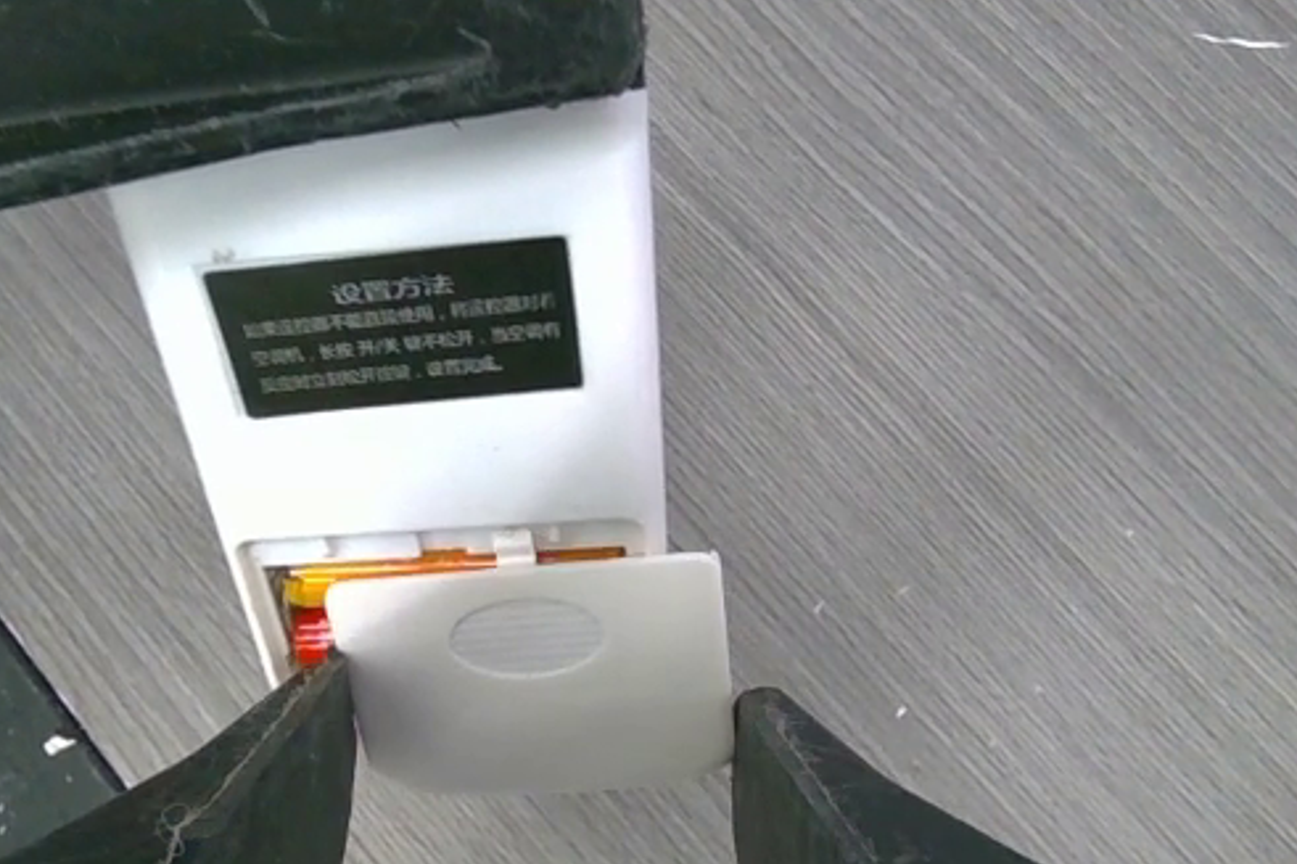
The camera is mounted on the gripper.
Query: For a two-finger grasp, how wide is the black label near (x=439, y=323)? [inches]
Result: 0.6 inches
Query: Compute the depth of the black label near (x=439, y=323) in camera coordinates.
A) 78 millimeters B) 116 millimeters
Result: B)
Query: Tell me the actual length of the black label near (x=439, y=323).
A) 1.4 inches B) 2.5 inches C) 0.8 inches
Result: A)
